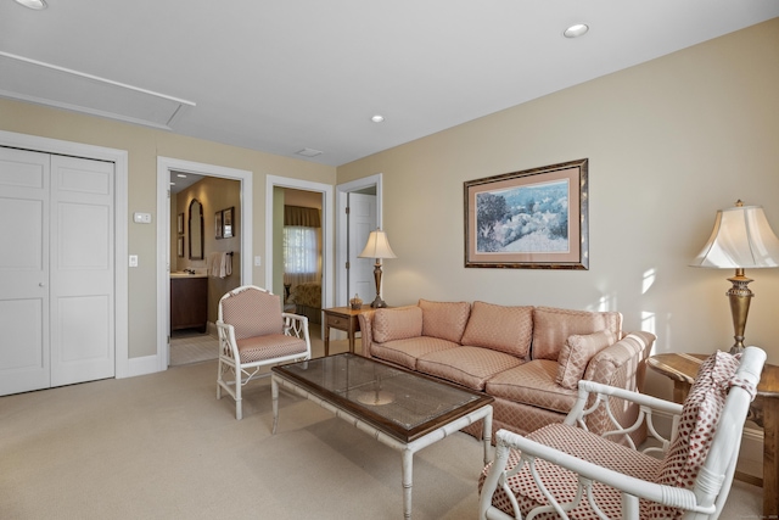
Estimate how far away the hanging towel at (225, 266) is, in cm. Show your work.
Opposite edges: (224, 252), (223, 278)
Physical size ≈ 37.5 cm
Apparent size = sqrt((224 - 223)^2 + (278 - 252)^2) = 26 px
Focal length ≈ 370 px
Depth = focal length * physical size / apparent size = 370 * 37.5 / 26 = 533.7 cm
